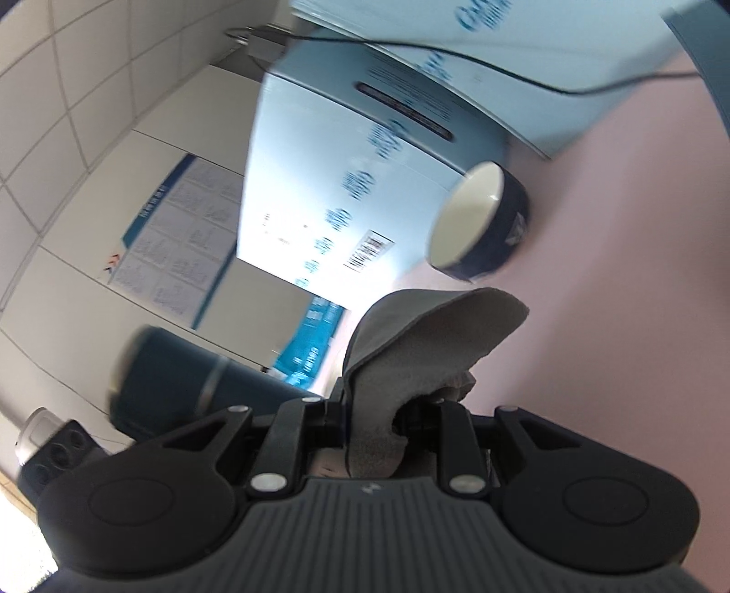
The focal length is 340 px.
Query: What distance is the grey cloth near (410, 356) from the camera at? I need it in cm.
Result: 10.8cm
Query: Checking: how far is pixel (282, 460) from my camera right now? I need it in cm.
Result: 6.3cm
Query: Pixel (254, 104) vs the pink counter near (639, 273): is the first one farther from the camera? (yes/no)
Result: yes
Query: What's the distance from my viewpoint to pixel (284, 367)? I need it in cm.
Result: 80.2cm
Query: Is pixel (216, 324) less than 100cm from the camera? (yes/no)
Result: no
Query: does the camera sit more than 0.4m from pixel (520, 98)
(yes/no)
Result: no
